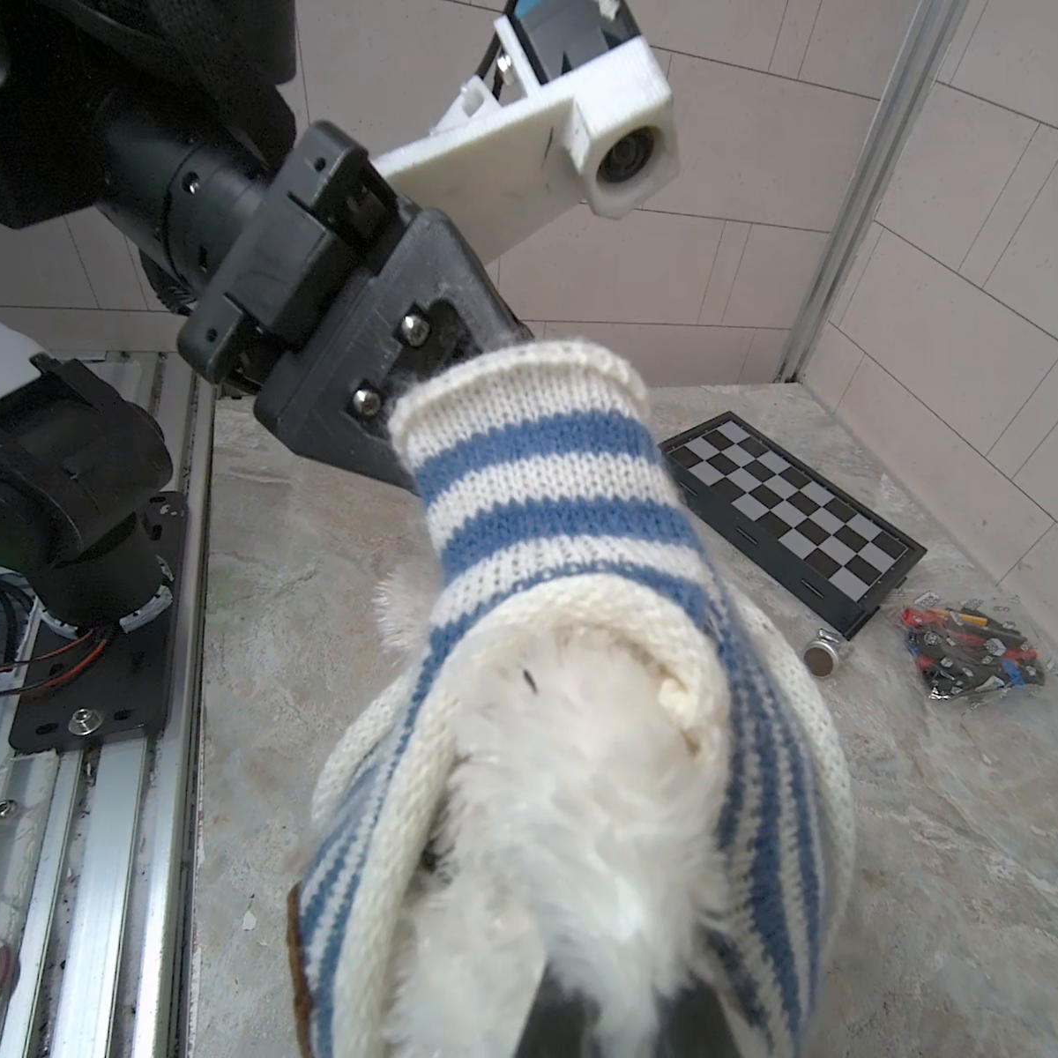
What is the true length of the chessboard at 814,538, not its size in pixels?
about 9.6 in
